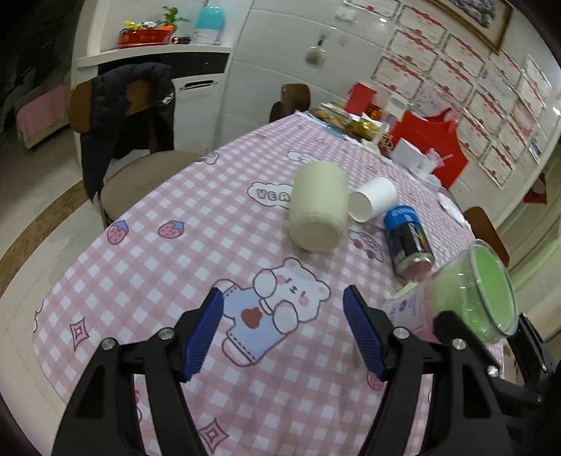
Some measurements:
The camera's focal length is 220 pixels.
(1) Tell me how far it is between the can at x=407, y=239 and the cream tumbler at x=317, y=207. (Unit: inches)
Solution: 6.2 in
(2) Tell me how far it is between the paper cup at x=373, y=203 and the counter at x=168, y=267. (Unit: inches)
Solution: 11.6 in
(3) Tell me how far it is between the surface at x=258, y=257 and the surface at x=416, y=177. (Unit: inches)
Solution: 27.8 in
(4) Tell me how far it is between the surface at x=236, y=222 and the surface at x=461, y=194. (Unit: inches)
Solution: 56.1 in
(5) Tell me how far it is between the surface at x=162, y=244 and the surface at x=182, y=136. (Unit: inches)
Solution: 47.5 in
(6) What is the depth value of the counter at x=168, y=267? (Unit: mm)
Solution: 193 mm
